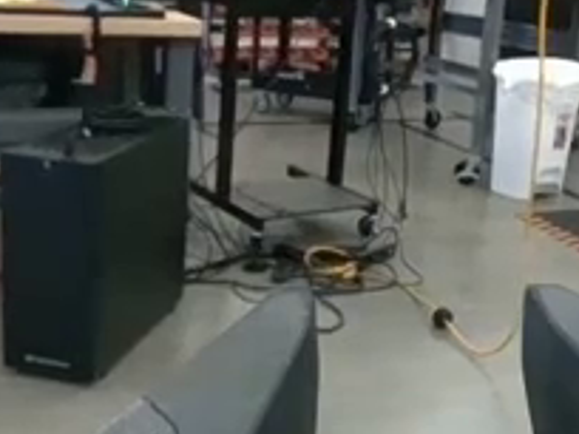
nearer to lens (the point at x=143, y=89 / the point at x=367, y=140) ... point at x=143, y=89
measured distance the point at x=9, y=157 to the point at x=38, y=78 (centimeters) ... 55
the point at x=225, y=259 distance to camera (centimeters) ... 279
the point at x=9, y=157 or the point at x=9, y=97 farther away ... point at x=9, y=97
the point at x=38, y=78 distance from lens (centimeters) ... 242
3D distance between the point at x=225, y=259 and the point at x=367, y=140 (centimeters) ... 141
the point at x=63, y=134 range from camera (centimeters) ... 212
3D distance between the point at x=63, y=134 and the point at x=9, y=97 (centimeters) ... 36
